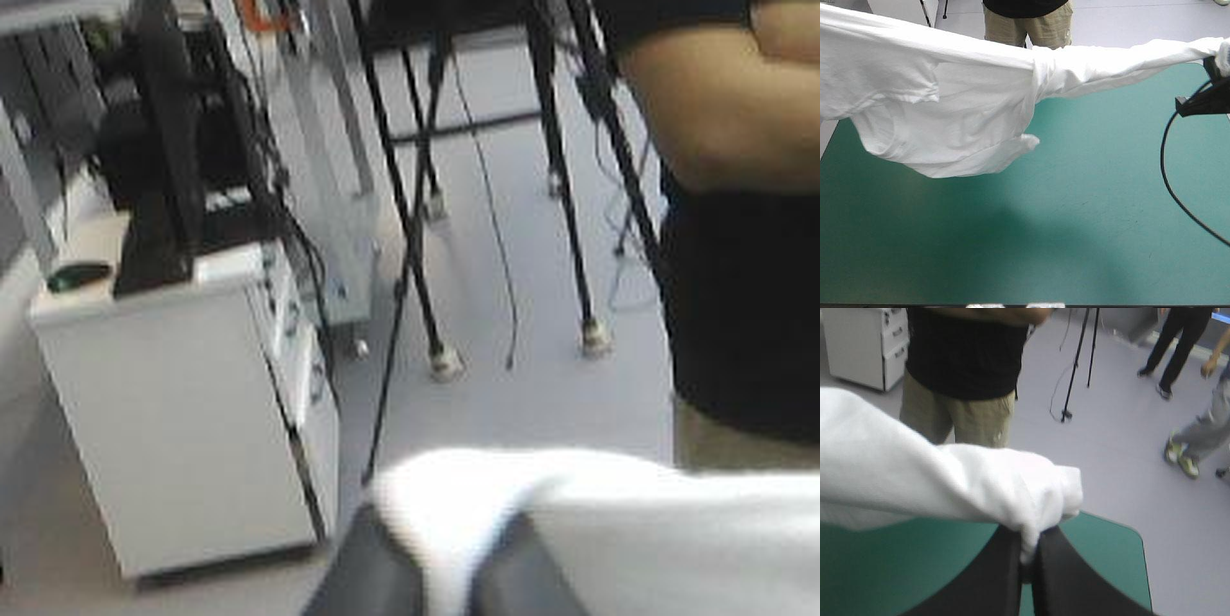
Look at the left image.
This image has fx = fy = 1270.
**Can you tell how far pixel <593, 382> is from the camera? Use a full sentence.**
The depth at pixel <593, 382> is 2.72 m.

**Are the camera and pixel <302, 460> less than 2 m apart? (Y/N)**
N

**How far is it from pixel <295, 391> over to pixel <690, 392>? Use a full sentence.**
Pixel <295, 391> and pixel <690, 392> are 1.42 m apart.

